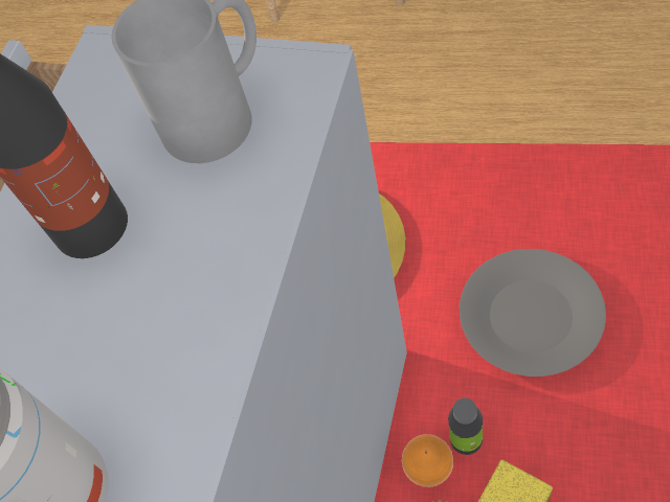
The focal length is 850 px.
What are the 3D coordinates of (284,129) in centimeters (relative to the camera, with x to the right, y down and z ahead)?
(-4.1, -9.9, 68.7)

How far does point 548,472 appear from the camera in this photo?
1.130 meters

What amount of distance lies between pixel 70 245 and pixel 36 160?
9.9 cm

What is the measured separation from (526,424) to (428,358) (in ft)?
0.545

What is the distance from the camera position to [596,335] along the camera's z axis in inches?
47.19

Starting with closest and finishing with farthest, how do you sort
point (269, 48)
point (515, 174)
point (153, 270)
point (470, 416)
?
point (153, 270)
point (269, 48)
point (470, 416)
point (515, 174)

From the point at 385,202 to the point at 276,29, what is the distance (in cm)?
133.6

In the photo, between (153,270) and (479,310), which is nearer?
(153,270)

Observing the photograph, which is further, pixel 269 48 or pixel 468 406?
pixel 468 406

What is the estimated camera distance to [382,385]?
42.70 inches

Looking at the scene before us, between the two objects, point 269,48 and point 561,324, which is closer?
point 269,48

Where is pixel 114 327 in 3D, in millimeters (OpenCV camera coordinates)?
(-159, 56, 613)

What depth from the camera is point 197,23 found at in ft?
2.126

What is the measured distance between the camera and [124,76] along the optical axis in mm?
744

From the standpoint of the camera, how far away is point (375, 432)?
107.9 cm

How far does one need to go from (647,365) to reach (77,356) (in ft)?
2.797

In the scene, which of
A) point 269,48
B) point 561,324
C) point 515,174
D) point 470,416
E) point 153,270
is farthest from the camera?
point 515,174

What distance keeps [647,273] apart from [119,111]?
2.795 feet

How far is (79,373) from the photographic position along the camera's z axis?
23.54 inches

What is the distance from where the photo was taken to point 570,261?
1.262m

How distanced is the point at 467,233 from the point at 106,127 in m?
0.744

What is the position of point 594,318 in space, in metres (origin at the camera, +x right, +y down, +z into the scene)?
(0.371, 0.097, 1.216)

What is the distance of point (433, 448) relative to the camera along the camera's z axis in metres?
1.106
